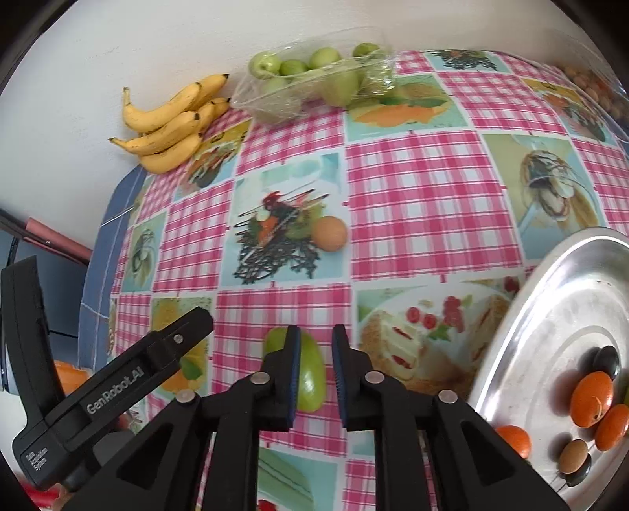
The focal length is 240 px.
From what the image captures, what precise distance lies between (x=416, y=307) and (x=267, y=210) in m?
0.149

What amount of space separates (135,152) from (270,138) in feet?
0.901

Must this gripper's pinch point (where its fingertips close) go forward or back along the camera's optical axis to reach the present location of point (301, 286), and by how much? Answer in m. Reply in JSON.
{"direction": "forward", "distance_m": 0.047}

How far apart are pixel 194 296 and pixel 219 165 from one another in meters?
0.165

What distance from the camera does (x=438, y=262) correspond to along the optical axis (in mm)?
142

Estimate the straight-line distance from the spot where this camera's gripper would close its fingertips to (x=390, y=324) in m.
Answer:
0.050

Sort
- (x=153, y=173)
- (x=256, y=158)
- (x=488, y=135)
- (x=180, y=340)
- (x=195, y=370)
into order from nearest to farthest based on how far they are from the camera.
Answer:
(x=180, y=340) → (x=488, y=135) → (x=195, y=370) → (x=256, y=158) → (x=153, y=173)

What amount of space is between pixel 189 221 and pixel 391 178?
0.227 m

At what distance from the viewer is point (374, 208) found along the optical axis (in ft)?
0.560

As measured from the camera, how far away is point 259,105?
20.0 cm

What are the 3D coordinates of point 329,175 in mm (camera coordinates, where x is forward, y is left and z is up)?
(195, -14, 81)

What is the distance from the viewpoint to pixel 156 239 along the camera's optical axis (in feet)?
0.933

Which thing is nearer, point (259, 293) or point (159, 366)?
point (159, 366)

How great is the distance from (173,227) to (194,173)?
84 mm

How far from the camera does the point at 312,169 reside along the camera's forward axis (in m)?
0.203

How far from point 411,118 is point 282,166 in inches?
5.27

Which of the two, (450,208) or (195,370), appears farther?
(195,370)

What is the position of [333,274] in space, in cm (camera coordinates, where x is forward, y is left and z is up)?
(16.9, -1.4, -0.3)

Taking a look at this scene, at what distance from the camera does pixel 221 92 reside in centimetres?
29.8

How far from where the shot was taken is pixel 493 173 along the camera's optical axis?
0.137 m

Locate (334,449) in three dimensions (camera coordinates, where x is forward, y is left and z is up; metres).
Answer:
(0.132, -0.015, -0.123)

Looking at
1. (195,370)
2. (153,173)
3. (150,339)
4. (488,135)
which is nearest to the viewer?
(150,339)

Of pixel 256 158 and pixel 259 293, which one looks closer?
pixel 259 293

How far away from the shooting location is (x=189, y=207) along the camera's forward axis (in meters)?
0.267

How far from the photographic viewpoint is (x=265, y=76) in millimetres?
227

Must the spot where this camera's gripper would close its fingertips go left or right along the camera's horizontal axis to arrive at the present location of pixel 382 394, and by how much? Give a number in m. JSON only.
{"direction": "right", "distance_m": 0.021}

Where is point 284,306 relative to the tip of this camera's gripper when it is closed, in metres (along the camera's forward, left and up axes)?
(0.048, 0.022, 0.010)
